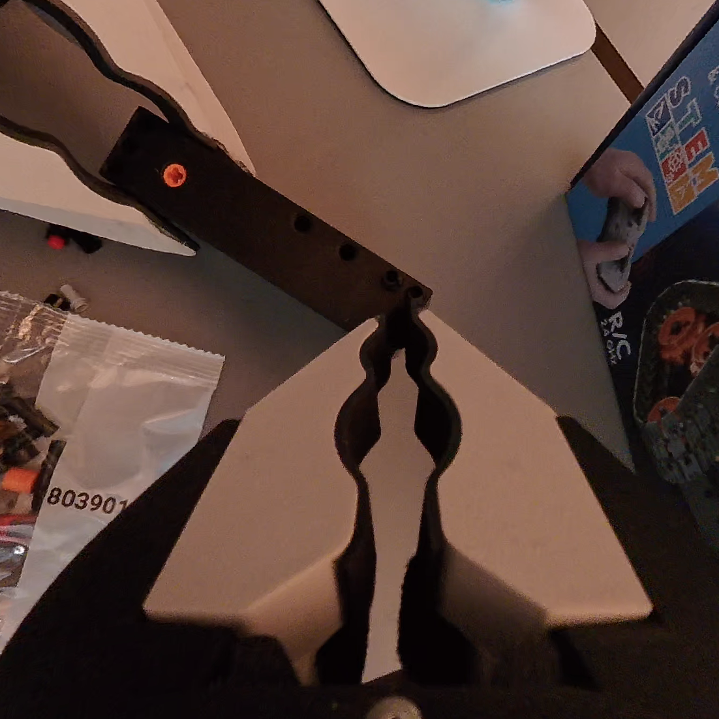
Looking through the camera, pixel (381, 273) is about 16.1 cm away.
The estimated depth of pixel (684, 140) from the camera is 19.3 cm.
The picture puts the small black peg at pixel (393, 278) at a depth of 16.5 cm.
